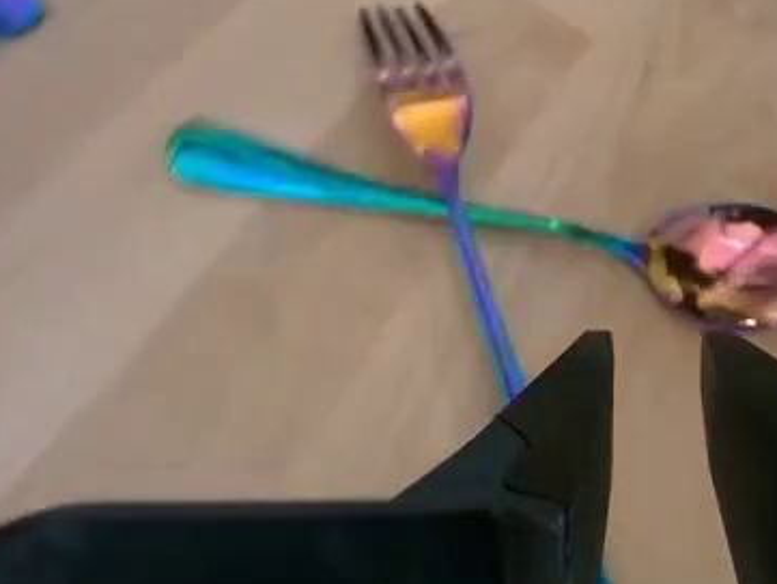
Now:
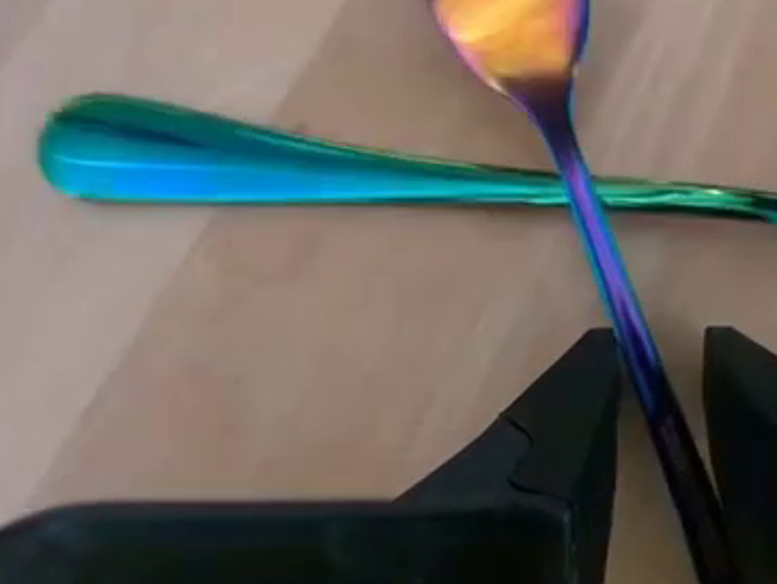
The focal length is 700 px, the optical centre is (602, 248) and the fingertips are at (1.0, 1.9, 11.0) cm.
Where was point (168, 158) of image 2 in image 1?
[244, 166]
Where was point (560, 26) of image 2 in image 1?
[455, 129]
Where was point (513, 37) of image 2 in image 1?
[429, 130]
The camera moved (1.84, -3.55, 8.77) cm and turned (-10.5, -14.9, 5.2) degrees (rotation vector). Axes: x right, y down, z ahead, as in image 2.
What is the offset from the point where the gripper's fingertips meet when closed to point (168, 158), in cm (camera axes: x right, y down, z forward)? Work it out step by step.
Match in image 1: (244, 166)
Lens distortion: small
Without the rotation = (244, 166) rotated by (10.5, 14.9, -5.2) degrees = (432, 69)
Parallax in x = 432 - 168 = 264 px
Pixels from centre = 432 - 602 = -170 px
Depth = (focal length × move right - pixels from centre × move ahead) / parallax = (700 × 1.84 - (-170) × 8.77) / 264 = (1288 - (-1490.9)) / 264 = 2778.9 / 264 = 10.5 cm
Right of the camera = (x - centre x) × depth / focal length = (168 - 602) × 10.5 / 700 = -6.5 cm
Down from the camera = (y - centre y) × depth / focal length = (158 - 248) × 10.5 / 700 = -1.4 cm
Offset = (right, down, depth) - fingertips = (-6.5, -1.4, 10.5) - (1.0, 1.9, 11.0) = (-7.5, -3.3, -0.5) cm
Between the fingers? no
